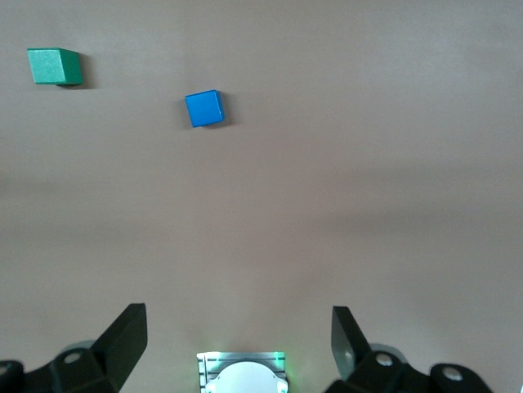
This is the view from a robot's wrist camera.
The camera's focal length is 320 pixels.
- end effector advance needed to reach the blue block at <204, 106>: 35 centimetres.
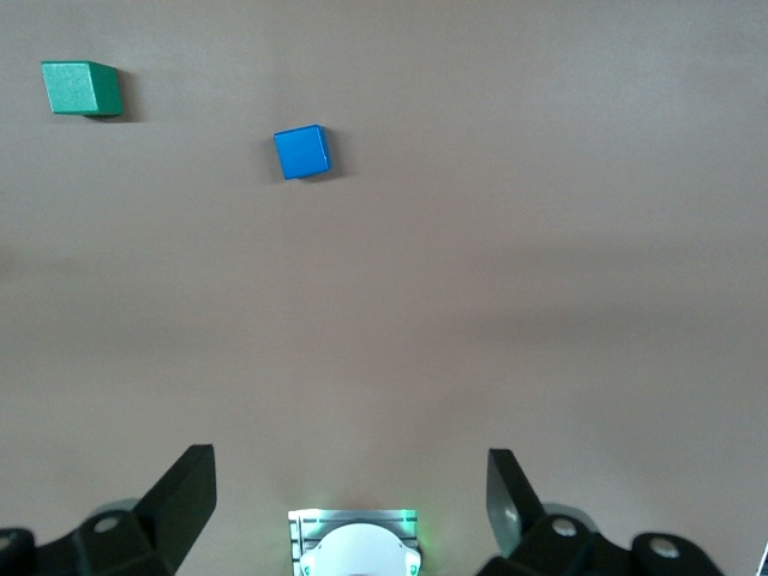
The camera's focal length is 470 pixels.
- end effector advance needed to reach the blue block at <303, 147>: 35 centimetres.
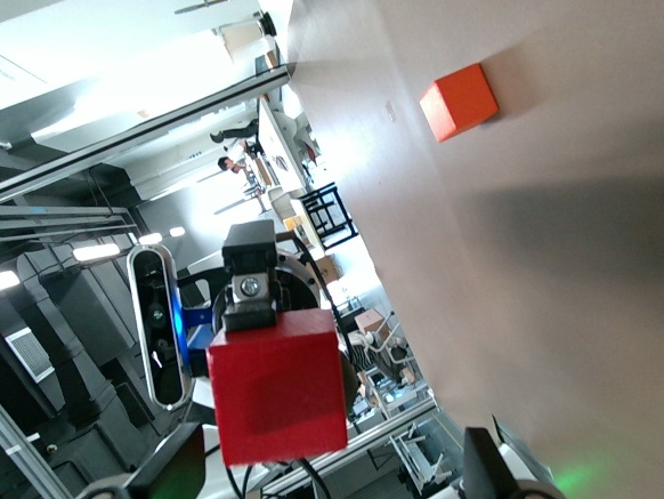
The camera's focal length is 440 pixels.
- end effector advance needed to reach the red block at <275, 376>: 4 centimetres.
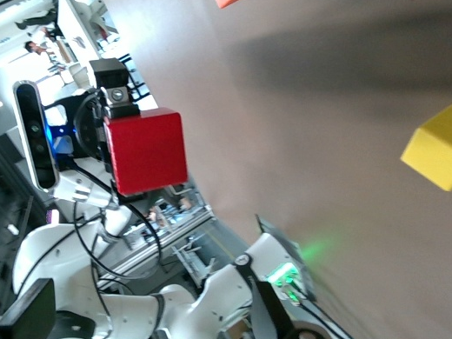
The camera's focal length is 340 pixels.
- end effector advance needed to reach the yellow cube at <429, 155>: 14 centimetres.
